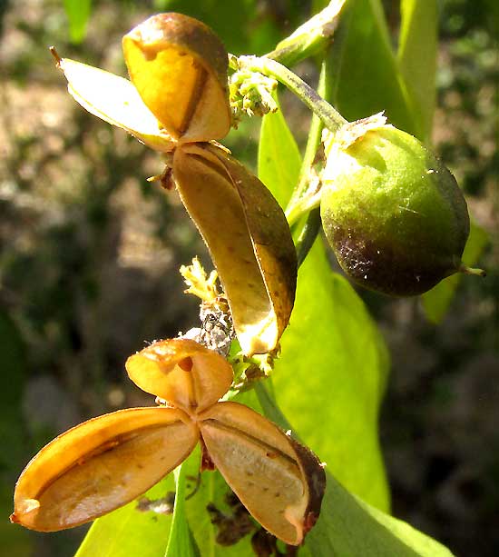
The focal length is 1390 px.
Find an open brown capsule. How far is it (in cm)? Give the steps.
Pixel: (199, 164)
Opposite edges: (133, 30), (283, 330)
Apparent span = sqrt((283 - 133)**2 + (330 - 30)**2) = 335 px
True span ~ 2.1 cm
Depth = focal length * true span / apparent span = 1390 * 2.1 / 335 = 8.7 cm
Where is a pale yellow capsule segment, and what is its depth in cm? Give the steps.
Pixel: (240, 240)
Opposite edges: (202, 145), (277, 343)
Apparent span = sqrt((277 - 202)**2 + (343 - 145)**2) = 212 px
True span ~ 1.3 cm
Depth = focal length * true span / apparent span = 1390 * 1.3 / 212 = 8.5 cm
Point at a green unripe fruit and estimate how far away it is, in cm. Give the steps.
Pixel: (392, 209)
Opposite edges: (350, 125), (430, 287)
Apparent span = sqrt((430 - 350)**2 + (287 - 125)**2) = 181 px
True span ~ 1.1 cm
Depth = focal length * true span / apparent span = 1390 * 1.1 / 181 = 8.4 cm
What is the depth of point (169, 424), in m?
0.088
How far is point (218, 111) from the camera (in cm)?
8.5
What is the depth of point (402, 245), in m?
0.086
